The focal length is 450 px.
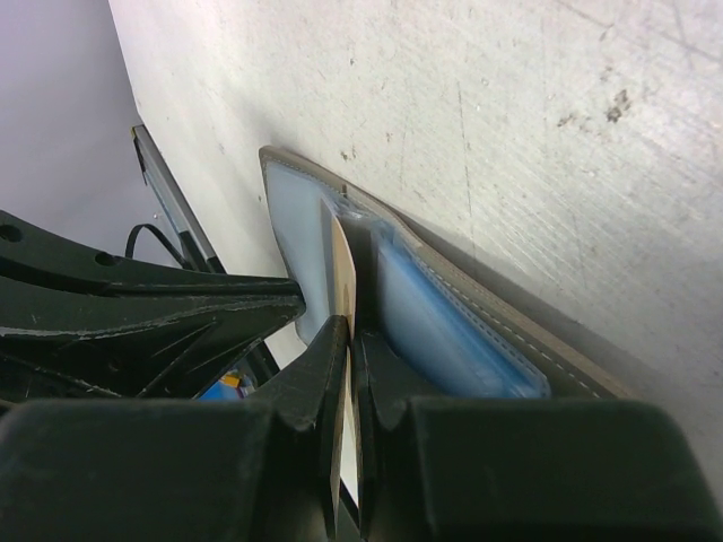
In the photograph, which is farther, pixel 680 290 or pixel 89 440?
pixel 680 290

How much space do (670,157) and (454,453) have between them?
0.06 meters

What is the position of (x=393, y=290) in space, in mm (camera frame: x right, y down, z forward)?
(9, 6, 121)

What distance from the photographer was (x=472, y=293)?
103 millimetres

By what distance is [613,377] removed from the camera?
0.266 ft

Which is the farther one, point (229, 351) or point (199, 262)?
point (199, 262)

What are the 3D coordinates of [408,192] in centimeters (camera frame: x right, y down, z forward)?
(1.3, -2.0, 11.6)

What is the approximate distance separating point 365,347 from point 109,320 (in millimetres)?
106

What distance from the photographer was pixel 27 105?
0.48 meters

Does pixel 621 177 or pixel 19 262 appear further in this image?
pixel 19 262

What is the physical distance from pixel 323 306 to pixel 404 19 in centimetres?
11.2

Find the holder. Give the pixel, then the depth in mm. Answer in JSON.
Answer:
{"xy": [452, 322], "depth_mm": 101}

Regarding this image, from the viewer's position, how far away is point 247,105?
0.640ft

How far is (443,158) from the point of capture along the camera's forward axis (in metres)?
0.10

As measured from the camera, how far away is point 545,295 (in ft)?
0.29

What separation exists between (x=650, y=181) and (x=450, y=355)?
5.4 centimetres

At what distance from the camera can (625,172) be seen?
67mm

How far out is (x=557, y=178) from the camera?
7.7cm
